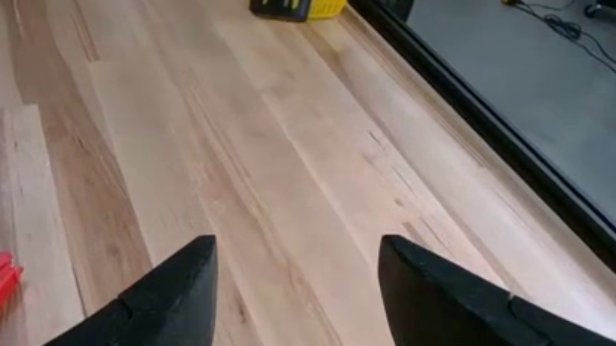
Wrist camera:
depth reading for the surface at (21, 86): 35.0cm
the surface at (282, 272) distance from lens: 30.2cm
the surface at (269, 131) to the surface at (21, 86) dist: 19.6cm
